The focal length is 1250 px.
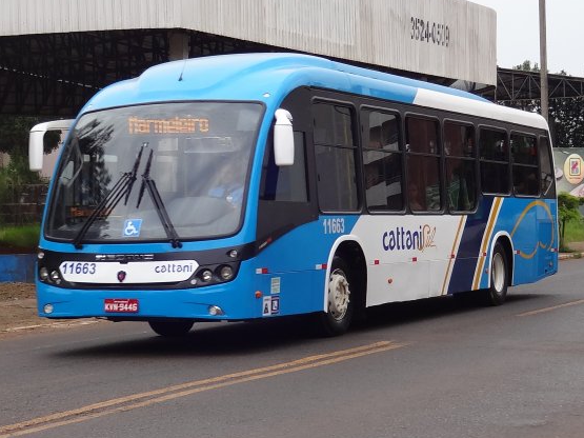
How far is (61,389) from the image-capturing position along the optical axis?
1003 cm

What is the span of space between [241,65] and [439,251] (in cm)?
471

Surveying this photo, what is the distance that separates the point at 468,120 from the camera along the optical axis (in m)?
18.0

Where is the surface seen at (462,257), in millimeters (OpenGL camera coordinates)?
(2378, -536, -17499)

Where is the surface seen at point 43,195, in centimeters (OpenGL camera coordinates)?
(-1032, 98, -5203)

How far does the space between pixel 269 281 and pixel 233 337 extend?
6.69 feet

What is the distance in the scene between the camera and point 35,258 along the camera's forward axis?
2514 cm

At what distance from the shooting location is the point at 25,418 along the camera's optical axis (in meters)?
8.53

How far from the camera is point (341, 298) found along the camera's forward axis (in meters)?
14.0

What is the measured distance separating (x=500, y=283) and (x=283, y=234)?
7039 millimetres

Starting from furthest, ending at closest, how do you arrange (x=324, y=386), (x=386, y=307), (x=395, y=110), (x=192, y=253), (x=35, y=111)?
(x=35, y=111), (x=386, y=307), (x=395, y=110), (x=192, y=253), (x=324, y=386)

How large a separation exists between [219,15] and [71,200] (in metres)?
12.6

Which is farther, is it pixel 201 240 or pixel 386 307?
pixel 386 307

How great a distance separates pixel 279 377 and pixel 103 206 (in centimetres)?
308

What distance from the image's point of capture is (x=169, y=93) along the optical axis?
13.1 metres

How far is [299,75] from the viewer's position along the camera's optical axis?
1342 centimetres

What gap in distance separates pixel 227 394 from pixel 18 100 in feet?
119

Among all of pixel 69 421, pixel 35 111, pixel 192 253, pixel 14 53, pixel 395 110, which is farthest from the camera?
pixel 35 111

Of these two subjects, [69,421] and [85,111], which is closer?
[69,421]

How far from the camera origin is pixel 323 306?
13.5 meters

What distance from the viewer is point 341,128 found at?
46.9 ft

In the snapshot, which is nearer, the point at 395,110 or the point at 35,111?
the point at 395,110

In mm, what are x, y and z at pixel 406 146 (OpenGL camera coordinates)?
(1460, 917, -15963)
